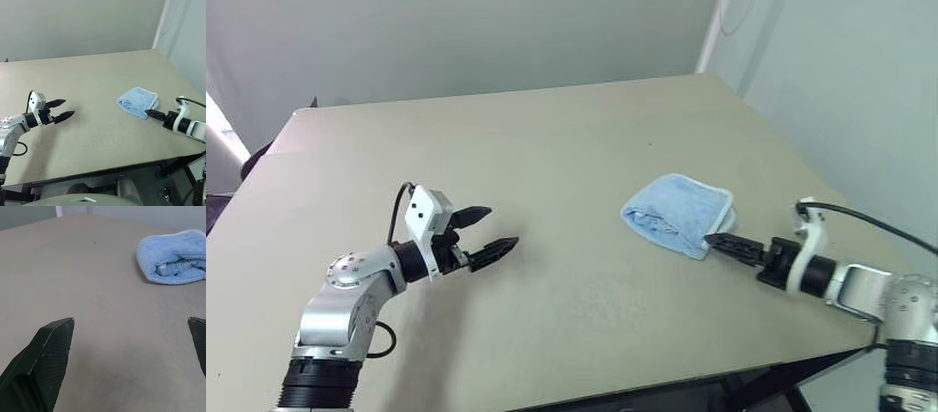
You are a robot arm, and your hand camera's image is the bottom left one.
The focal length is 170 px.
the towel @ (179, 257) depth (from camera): 281 mm
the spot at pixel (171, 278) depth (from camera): 293 mm
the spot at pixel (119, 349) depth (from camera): 188 mm
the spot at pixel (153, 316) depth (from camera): 231 mm
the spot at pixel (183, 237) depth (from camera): 312 mm
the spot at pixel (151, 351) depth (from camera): 185 mm
